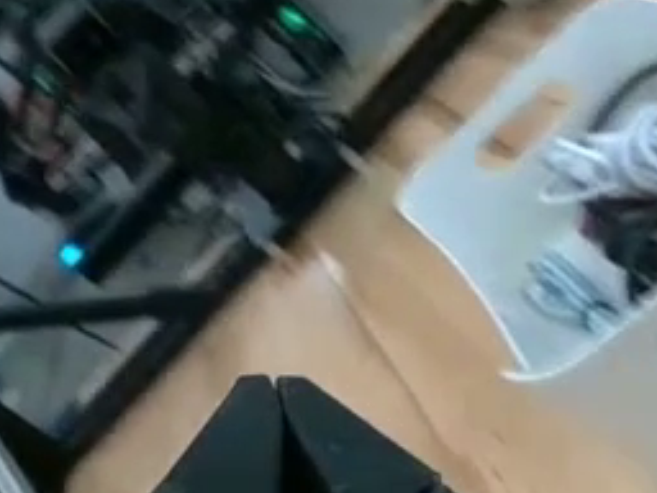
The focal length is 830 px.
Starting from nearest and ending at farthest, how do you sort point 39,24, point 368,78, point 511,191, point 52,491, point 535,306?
point 535,306 < point 511,191 < point 39,24 < point 52,491 < point 368,78

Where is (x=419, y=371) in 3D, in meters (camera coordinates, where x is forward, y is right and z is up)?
(0.464, 0.047, -0.068)

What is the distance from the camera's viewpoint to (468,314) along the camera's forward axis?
46.5 cm

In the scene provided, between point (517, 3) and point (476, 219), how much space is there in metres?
0.320

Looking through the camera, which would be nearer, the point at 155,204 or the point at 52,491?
the point at 52,491

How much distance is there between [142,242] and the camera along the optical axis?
4.164ft

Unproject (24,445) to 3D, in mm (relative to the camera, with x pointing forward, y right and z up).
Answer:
(770, -295, -194)

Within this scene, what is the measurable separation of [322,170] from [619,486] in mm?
488

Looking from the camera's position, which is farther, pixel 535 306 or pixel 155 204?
pixel 155 204

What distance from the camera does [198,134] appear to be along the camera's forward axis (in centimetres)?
71.1

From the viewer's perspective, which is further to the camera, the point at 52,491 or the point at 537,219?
the point at 52,491

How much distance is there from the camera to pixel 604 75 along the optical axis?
415mm

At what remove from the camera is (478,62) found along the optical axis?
70.4cm

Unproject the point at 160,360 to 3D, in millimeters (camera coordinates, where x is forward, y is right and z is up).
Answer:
(784, -163, -110)

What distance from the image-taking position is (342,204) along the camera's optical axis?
2.377 feet

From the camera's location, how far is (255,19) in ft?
3.755

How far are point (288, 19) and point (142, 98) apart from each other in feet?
2.107

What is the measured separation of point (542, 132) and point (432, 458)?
6.91 inches

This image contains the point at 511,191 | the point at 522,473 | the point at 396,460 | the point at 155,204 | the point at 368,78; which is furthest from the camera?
the point at 155,204

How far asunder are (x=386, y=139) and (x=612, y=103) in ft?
1.121

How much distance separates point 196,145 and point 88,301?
183mm

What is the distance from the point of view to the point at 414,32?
82.5 cm

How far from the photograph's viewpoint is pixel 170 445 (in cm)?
65.5
